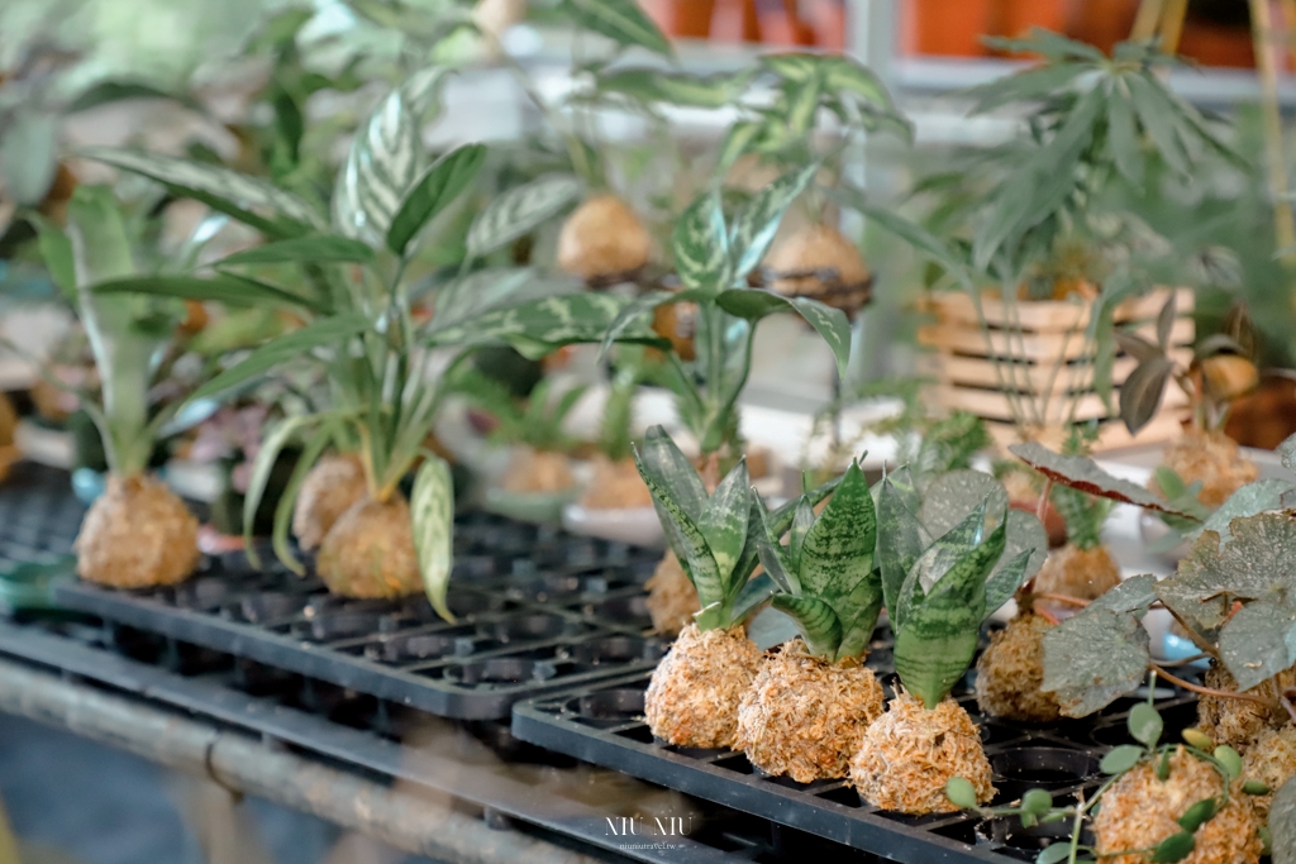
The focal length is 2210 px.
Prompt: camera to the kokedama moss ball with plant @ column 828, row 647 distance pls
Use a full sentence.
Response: Looking through the camera, the kokedama moss ball with plant @ column 828, row 647 is about 4.0 feet away.

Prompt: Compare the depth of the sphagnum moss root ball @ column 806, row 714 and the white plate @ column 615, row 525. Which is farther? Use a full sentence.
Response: Of the pair the sphagnum moss root ball @ column 806, row 714 and the white plate @ column 615, row 525, the one farther out is the white plate.

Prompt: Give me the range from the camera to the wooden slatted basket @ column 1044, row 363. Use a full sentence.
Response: The wooden slatted basket @ column 1044, row 363 has a depth from the camera of 5.9 feet.

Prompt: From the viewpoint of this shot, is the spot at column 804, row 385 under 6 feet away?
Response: Nope

